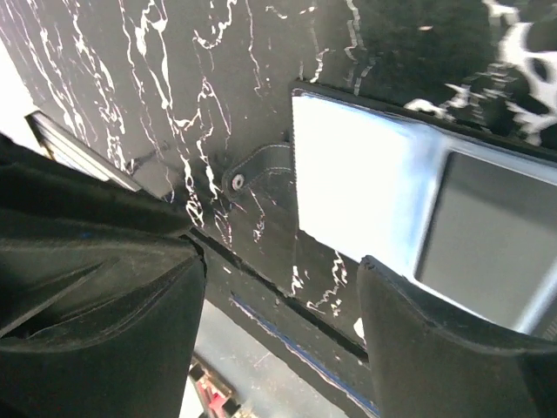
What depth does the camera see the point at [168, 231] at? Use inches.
Approximately 7.2 in.
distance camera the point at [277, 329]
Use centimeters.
Approximately 41.2 cm.
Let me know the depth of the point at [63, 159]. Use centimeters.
Approximately 63.6 cm.
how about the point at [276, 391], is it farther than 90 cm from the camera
No.
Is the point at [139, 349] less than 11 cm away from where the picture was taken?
Yes.
